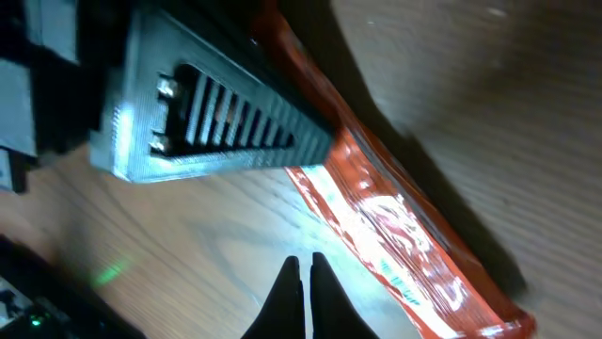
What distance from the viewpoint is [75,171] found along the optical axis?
248 millimetres

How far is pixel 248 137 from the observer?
0.113 meters

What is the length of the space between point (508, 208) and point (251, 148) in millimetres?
107

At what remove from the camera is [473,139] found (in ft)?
0.402

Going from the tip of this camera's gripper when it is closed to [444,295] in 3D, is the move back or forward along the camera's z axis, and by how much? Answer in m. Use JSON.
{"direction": "forward", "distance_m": 0.031}

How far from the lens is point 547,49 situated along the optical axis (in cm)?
10.5

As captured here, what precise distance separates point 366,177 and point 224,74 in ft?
0.223

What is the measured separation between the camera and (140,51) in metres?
0.089

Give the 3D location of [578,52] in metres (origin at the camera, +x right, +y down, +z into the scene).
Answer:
(0.094, -0.039, 0.102)

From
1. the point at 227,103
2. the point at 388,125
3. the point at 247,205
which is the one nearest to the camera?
the point at 227,103

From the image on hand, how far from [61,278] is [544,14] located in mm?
434

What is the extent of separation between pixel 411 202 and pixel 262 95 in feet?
0.240

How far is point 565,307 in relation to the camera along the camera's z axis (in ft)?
0.417

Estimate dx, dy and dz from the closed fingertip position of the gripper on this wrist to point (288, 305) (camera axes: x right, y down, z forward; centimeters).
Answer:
(-0.2, -0.4, -2.6)

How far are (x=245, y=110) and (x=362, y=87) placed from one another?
56 mm

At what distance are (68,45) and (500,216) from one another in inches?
6.25

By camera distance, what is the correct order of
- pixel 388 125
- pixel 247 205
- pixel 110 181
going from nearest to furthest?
pixel 388 125, pixel 247 205, pixel 110 181

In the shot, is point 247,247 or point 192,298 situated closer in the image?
point 247,247

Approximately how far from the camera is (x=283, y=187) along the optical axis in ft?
0.550

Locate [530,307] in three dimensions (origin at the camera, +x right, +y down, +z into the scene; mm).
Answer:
(102, 61, 133)

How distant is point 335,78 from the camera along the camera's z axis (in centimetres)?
13.8

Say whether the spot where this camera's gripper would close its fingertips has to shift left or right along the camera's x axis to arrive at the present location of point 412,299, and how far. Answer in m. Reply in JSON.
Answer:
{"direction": "right", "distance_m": 0.050}

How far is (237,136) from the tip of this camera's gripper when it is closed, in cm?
5.5

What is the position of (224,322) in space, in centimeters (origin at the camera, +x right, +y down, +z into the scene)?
(-5.5, 11.5, 22.7)

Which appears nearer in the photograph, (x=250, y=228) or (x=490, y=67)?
(x=490, y=67)

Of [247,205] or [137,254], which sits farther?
[137,254]

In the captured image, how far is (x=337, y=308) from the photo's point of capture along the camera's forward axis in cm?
6.8
